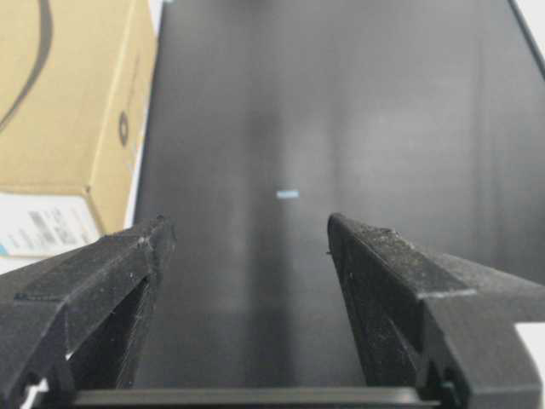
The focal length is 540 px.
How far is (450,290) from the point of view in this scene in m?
0.09

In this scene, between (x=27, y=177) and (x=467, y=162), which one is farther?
(x=467, y=162)

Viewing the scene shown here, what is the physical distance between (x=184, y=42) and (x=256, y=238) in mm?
223

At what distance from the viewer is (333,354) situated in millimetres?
385

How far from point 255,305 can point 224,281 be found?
0.03m

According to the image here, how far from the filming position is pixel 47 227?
339mm

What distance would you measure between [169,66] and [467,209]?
29.8 cm

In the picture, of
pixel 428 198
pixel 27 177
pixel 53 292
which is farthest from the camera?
pixel 428 198

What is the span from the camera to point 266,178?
1.492 ft

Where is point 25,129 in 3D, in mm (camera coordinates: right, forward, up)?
(-146, 331, 44)

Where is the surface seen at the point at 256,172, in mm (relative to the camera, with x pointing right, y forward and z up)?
(-5, 458, 24)

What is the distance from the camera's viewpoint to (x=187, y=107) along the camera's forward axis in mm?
492

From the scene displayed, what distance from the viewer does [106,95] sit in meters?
0.35

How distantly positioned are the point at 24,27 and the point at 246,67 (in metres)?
0.20

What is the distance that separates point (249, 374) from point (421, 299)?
311 mm

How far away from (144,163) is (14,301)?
38.6 cm

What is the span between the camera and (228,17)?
0.54 m

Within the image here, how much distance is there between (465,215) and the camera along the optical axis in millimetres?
429

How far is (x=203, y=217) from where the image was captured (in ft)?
1.43

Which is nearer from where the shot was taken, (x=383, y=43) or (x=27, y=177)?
(x=27, y=177)

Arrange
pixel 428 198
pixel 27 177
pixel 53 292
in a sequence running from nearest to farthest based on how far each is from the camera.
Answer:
pixel 53 292
pixel 27 177
pixel 428 198

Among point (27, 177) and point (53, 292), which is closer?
point (53, 292)

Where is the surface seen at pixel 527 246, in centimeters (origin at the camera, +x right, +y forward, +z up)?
(20.3, 41.3, -3.5)
